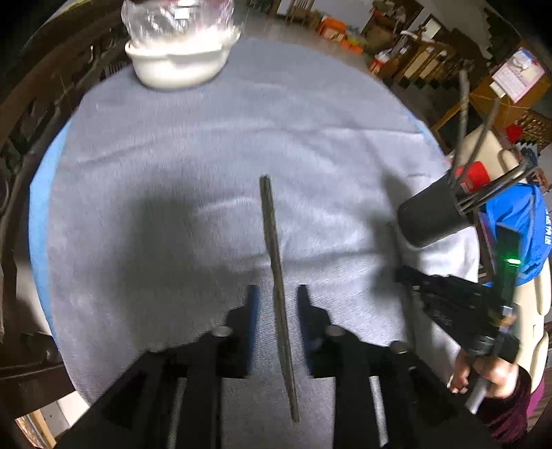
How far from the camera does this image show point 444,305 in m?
0.173

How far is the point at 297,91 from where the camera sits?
32.2 cm

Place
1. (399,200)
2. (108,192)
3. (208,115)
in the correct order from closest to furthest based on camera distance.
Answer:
(108,192) < (208,115) < (399,200)

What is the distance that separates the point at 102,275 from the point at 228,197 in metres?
0.153

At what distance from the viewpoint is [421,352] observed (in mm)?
217

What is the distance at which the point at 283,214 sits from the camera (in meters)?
0.225

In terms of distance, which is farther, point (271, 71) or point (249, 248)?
point (271, 71)

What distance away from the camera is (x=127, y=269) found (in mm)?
161

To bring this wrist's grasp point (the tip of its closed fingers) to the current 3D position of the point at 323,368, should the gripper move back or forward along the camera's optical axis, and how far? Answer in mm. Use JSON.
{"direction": "back", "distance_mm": 62}

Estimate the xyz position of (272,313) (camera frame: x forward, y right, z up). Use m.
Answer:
(0.187, -0.002, -0.070)

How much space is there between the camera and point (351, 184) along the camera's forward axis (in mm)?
270

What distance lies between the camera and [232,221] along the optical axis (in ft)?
0.677

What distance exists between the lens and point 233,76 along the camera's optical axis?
0.295 meters

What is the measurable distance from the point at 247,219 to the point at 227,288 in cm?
7.1

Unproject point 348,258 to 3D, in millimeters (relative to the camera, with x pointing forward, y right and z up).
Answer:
(229, 83, -24)

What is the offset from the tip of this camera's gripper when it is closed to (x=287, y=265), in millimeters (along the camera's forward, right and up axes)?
(76, 12, 7)

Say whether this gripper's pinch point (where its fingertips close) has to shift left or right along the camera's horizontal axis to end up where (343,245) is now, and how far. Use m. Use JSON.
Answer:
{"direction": "right", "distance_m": 0.078}

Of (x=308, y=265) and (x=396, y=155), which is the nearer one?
(x=308, y=265)

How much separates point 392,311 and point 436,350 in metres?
0.138

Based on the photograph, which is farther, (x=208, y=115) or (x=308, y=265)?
(x=208, y=115)

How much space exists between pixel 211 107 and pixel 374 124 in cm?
31.5

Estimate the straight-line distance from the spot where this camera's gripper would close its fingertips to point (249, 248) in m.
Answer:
0.079

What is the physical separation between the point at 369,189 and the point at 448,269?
215 mm

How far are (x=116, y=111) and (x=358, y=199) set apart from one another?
38.2 cm

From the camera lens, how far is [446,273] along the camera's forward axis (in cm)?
27.6

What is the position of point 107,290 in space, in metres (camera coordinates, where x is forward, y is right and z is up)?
(0.148, -0.157, -0.050)

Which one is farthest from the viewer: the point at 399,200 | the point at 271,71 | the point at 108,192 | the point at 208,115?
the point at 271,71
